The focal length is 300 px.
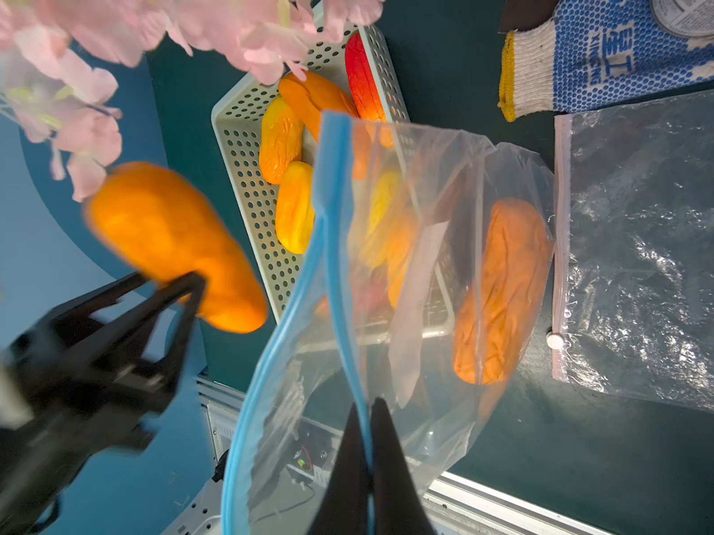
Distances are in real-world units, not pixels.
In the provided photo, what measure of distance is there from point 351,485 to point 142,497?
879 mm

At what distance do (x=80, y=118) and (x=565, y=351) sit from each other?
1.390 feet

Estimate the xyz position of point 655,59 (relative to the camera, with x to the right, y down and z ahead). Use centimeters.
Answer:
(24.0, -15.5, 22.7)

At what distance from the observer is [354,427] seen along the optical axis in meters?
0.085

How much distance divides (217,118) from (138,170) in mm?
276

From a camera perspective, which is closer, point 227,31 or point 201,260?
point 227,31

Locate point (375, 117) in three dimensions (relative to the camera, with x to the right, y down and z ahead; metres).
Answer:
(0.020, -0.154, 0.319)

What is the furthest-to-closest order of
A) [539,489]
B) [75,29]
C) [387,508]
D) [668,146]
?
1. [539,489]
2. [668,146]
3. [75,29]
4. [387,508]

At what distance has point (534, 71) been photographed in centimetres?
26.7

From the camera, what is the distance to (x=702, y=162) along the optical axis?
23.5cm

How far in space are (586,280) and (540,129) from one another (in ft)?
0.481

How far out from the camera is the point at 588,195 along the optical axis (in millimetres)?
278

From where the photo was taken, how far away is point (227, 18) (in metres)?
0.113

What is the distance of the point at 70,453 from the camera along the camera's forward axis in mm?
188

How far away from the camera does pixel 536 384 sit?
1.141 ft

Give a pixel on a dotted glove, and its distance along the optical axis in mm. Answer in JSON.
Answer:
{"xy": [606, 60], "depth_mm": 240}

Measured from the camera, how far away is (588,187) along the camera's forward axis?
27.7 centimetres

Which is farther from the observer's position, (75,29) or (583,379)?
(583,379)

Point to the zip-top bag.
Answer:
[443, 259]
